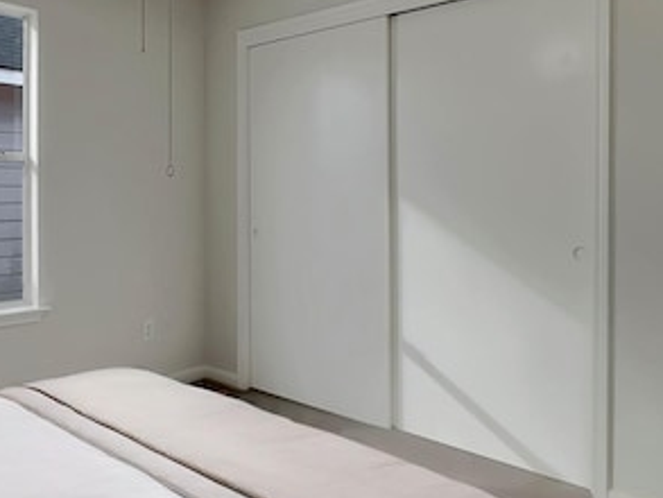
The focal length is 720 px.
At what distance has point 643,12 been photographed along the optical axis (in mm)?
3028

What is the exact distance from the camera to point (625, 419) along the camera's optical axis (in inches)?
120

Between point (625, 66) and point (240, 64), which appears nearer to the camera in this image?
point (625, 66)

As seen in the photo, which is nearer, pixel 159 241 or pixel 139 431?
pixel 139 431

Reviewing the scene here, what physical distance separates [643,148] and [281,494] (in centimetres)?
210

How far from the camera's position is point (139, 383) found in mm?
2420

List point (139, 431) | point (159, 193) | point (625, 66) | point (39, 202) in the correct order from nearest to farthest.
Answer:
point (139, 431) < point (625, 66) < point (39, 202) < point (159, 193)

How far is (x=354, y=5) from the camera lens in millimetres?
3864

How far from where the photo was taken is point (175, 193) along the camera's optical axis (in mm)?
4425

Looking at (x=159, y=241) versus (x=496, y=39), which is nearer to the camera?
(x=496, y=39)

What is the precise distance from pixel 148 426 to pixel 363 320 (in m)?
2.05

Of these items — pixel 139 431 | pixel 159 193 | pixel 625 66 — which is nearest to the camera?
pixel 139 431

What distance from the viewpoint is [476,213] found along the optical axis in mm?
3503

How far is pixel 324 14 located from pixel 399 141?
82 cm

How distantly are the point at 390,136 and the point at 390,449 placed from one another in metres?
1.56

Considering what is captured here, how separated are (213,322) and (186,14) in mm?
1933

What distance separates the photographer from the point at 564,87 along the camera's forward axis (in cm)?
324

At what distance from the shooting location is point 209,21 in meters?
4.61

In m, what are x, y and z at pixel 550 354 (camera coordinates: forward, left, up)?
(3.28, -0.91, -0.46)

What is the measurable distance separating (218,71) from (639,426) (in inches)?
119

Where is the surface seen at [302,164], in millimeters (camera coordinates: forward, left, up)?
(4182, 189, 474)

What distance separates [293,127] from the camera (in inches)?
166

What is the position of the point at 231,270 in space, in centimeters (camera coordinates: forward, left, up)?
(454, 64, -14)
